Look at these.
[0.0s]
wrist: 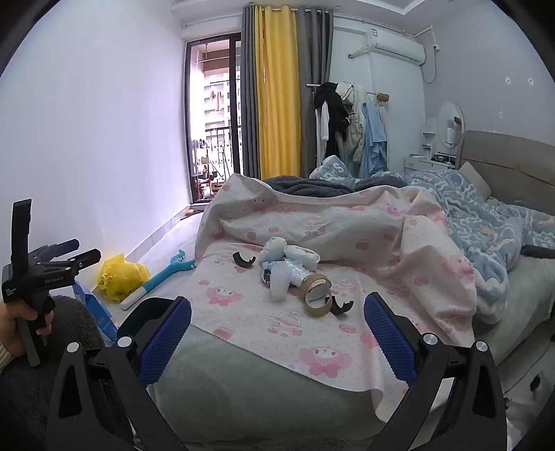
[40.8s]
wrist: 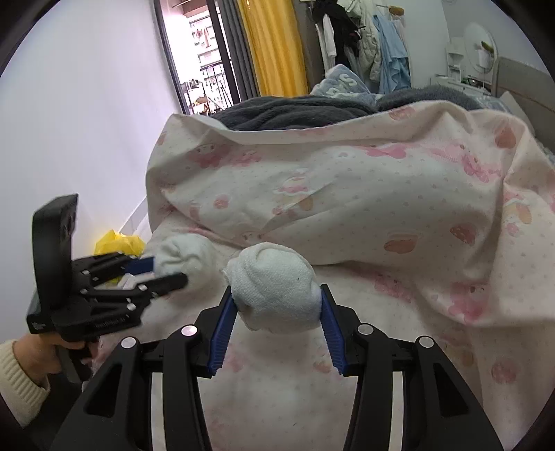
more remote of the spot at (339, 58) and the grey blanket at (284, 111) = spot at (339, 58)
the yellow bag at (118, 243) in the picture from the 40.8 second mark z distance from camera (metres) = 0.90
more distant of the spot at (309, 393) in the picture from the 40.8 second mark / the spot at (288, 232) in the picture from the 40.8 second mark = spot at (288, 232) in the picture from the 40.8 second mark
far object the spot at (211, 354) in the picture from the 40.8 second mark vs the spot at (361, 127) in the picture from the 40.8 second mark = spot at (361, 127) in the picture from the 40.8 second mark
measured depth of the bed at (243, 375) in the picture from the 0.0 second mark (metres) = 0.23
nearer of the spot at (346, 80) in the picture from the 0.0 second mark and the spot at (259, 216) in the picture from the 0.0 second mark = spot at (259, 216) in the picture from the 0.0 second mark
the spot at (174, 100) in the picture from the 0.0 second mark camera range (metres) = 1.83
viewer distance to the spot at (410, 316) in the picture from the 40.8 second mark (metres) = 0.17
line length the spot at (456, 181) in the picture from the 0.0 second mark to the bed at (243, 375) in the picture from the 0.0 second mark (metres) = 1.68
